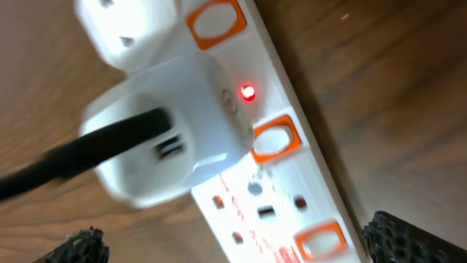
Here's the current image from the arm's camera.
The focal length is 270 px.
Question: From where the fingers are now, what move reaches the white adapter located at (154,172)? Give all three directions.
Answer: 3 cm to the left, 2 cm up and 1 cm forward

